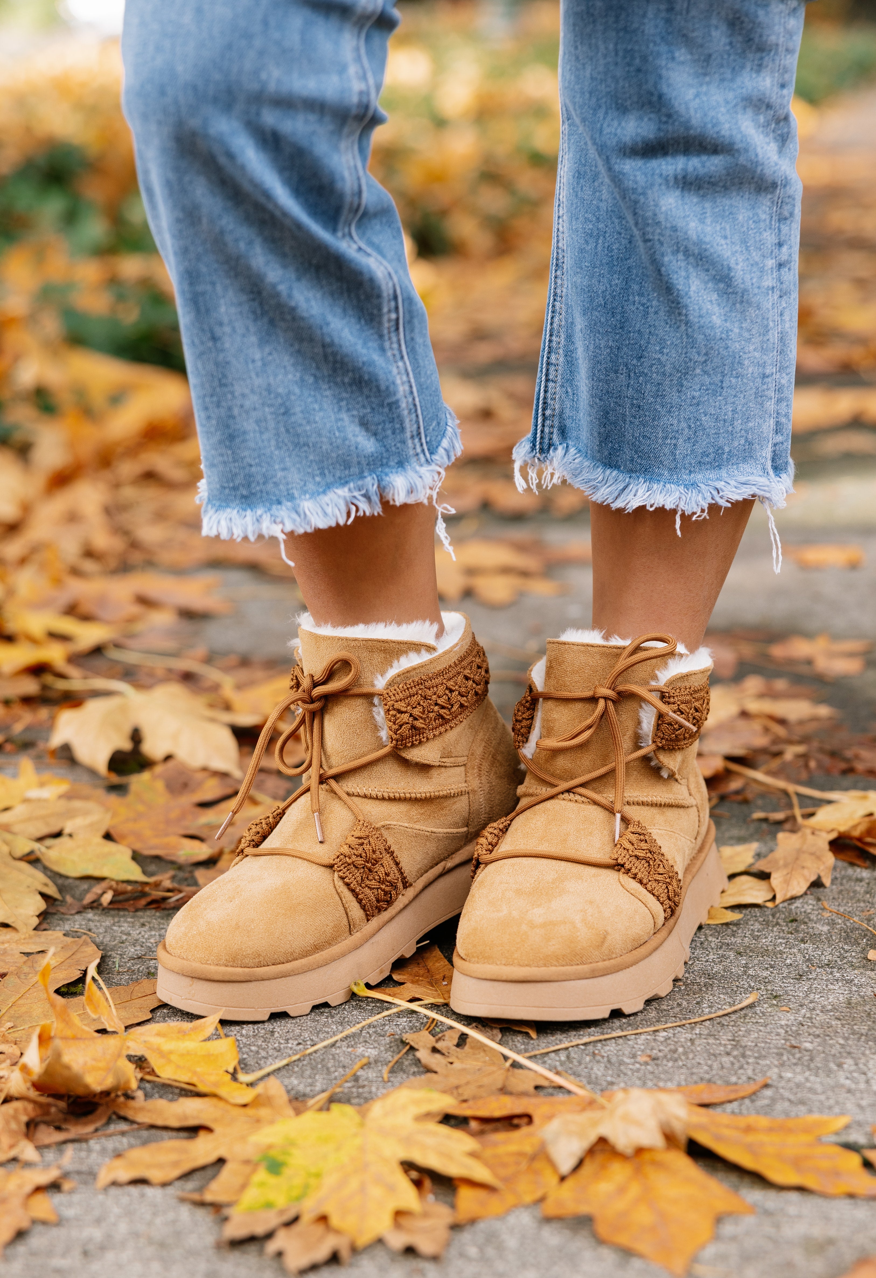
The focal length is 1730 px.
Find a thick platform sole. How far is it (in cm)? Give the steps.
Pixel: (328, 974)
Endpoints: (182, 1010), (463, 902)
Size in pixels = sqrt((463 - 182)^2 + (1010 - 902)^2) = 301 px
Physical size: about 13.9 cm
Distance = focal length * physical size / size in pixels = 1730 * 13.9 / 301 = 79.9 cm
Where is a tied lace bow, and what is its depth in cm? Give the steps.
Pixel: (591, 724)
Endpoints: (519, 813), (660, 634)
Size in pixels = sqrt((660 - 519)^2 + (813 - 634)^2) = 228 px
Physical size: about 10.9 cm
Distance = focal length * physical size / size in pixels = 1730 * 10.9 / 228 = 82.7 cm
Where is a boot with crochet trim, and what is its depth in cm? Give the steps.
Pixel: (351, 823)
Endpoints: (231, 1015), (470, 628)
Size in pixels = sqrt((470 - 231)^2 + (1015 - 628)^2) = 455 px
Physical size: about 21.8 cm
Distance = focal length * physical size / size in pixels = 1730 * 21.8 / 455 = 82.9 cm
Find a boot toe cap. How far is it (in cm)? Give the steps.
Pixel: (549, 916)
Endpoints: (462, 916), (654, 914)
Size in pixels = sqrt((654 - 462)^2 + (916 - 914)^2) = 192 px
Physical size: about 8.7 cm
Distance = focal length * physical size / size in pixels = 1730 * 8.7 / 192 = 78.4 cm
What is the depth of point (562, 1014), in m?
0.771
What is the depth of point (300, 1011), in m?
0.795
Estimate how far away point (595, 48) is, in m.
0.781
